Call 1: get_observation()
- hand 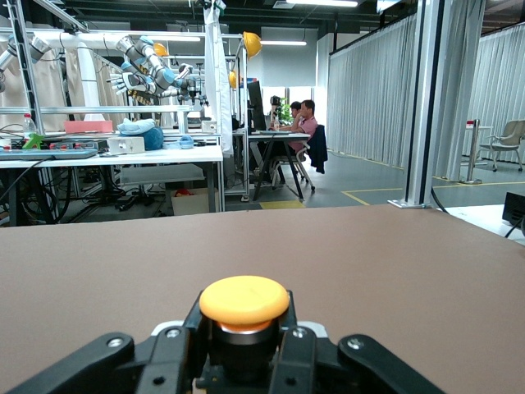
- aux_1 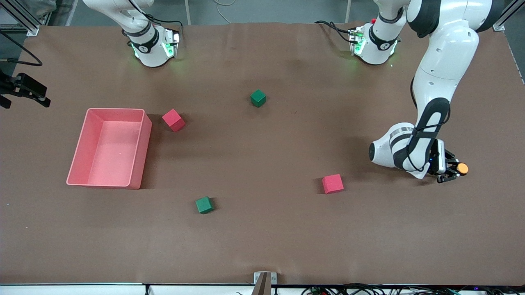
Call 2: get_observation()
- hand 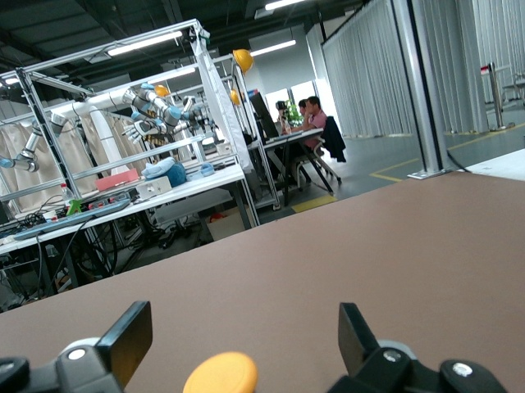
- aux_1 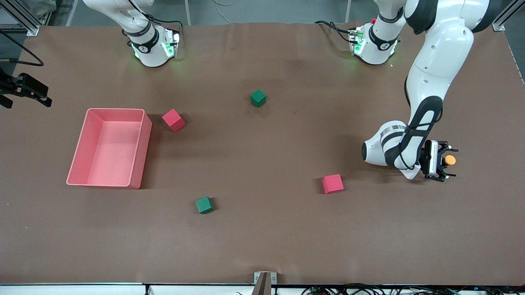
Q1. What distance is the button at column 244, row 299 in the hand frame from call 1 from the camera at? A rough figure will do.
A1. The button at column 244, row 299 in the hand frame from call 1 appears at a camera distance of 130 millimetres.

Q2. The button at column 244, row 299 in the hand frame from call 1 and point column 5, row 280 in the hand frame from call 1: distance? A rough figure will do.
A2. As the crow flies, the button at column 244, row 299 in the hand frame from call 1 to point column 5, row 280 in the hand frame from call 1 is 368 millimetres.

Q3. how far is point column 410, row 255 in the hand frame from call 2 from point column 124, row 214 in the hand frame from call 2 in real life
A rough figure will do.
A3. distance from point column 124, row 214 in the hand frame from call 2 to point column 410, row 255 in the hand frame from call 2 is roughly 1575 millimetres

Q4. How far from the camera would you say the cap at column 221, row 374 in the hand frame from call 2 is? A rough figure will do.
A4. The cap at column 221, row 374 in the hand frame from call 2 has a depth from the camera of 155 millimetres.

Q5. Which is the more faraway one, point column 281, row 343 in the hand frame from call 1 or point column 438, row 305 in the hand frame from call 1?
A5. Between point column 281, row 343 in the hand frame from call 1 and point column 438, row 305 in the hand frame from call 1, the object deeper in the scene is point column 438, row 305 in the hand frame from call 1.

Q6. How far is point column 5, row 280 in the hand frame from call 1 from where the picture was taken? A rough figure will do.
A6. The photo places point column 5, row 280 in the hand frame from call 1 at a depth of 357 millimetres.

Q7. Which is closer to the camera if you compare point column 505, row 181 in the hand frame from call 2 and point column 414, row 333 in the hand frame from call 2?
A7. Of point column 505, row 181 in the hand frame from call 2 and point column 414, row 333 in the hand frame from call 2, the lower depth value goes to point column 414, row 333 in the hand frame from call 2.

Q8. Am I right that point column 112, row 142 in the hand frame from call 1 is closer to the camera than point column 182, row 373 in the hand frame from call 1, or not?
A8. nope

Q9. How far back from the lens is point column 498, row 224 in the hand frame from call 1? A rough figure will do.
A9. Point column 498, row 224 in the hand frame from call 1 appears at a camera distance of 553 millimetres.

